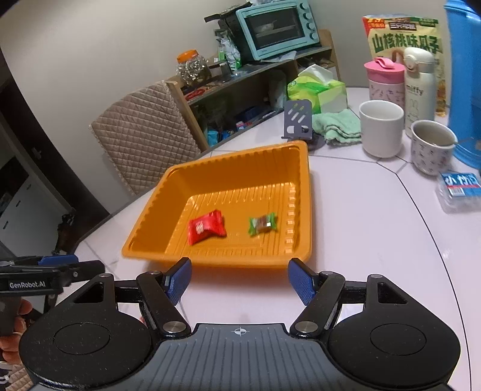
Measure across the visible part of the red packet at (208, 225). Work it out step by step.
Actual span ≈ 6.1 cm
Edge pixels: (188, 231), (223, 222)
Apparent span = sqrt((223 - 188)^2 + (231 - 222)^2) = 36 px
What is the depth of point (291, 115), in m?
0.414
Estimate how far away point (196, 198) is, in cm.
44.9
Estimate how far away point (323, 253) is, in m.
0.278
